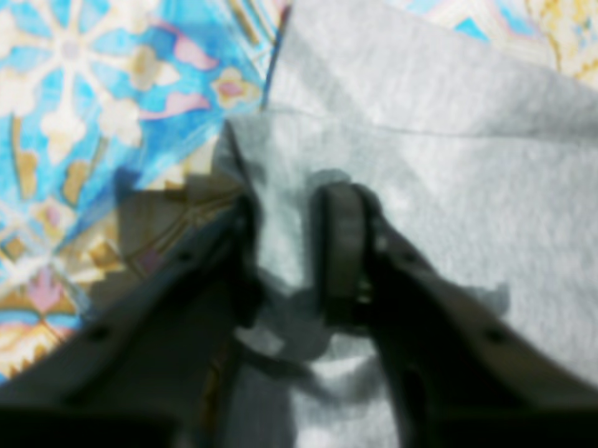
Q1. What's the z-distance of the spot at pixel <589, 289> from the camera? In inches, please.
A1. 5.6 inches, roughly.

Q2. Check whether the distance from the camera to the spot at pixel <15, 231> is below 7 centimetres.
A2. no

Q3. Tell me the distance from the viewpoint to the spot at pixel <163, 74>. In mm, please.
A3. It's roughly 103 millimetres from the lens.

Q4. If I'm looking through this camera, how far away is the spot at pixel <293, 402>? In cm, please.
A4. 12.3 centimetres from the camera.

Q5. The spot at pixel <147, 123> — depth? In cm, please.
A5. I'd say 10.5 centimetres.

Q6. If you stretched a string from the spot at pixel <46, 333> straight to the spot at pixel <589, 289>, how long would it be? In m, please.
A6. Close to 0.211 metres.

